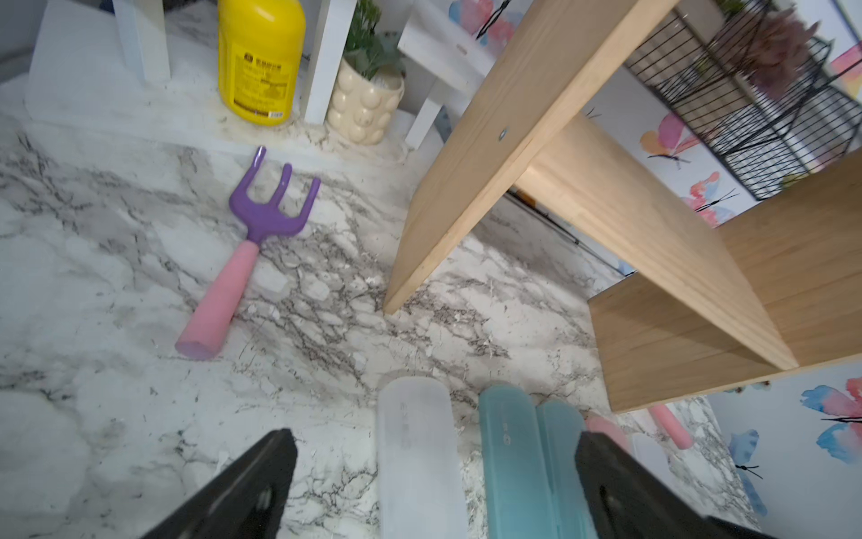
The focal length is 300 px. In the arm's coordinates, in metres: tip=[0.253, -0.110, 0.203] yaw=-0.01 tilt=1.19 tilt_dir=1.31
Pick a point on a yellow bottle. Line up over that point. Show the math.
Yellow bottle: at (261, 27)
Going straight down, the gripper lands at: (299, 490)
Offset right in the picture ≈ -0.143 m
Offset up in the picture ≈ 0.317 m
Picture right, in the arm's axes = (cos(yaw), sin(yaw)) = (cos(-0.01), sin(-0.01)) = (1.000, -0.010)
Picture up, in the arm's axes = (-sin(yaw), cos(yaw)) = (0.010, 1.000)
Move = offset right · picture right + offset up · picture up = -0.143 · (1.000, -0.010) + 0.317 · (0.010, 1.000) = (-0.140, 0.318) m
New position = tip + move = (0.253, -0.110) + (-0.140, 0.318) = (0.113, 0.208) m
Length of the move = √((-0.140)² + 0.318²) = 0.347 m
Lined up to begin with (within 0.02 m)? 0.347 ≥ 0.02, so no
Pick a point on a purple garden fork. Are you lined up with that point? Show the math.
Purple garden fork: at (202, 339)
Going straight down, the gripper lands at: (299, 490)
Offset right in the picture ≈ -0.094 m
Offset up in the picture ≈ 0.080 m
Picture right, in the arm's axes = (cos(yaw), sin(yaw)) = (cos(-0.01), sin(-0.01)) = (1.000, -0.010)
Picture up, in the arm's axes = (-sin(yaw), cos(yaw)) = (0.010, 1.000)
Move = offset right · picture right + offset up · picture up = -0.094 · (1.000, -0.010) + 0.080 · (0.010, 1.000) = (-0.093, 0.081) m
New position = tip + move = (0.253, -0.110) + (-0.093, 0.081) = (0.160, -0.029) m
Length of the move = √((-0.093)² + 0.081²) = 0.123 m
Lined up (within 0.02 m)? 0.123 ≥ 0.02, so no
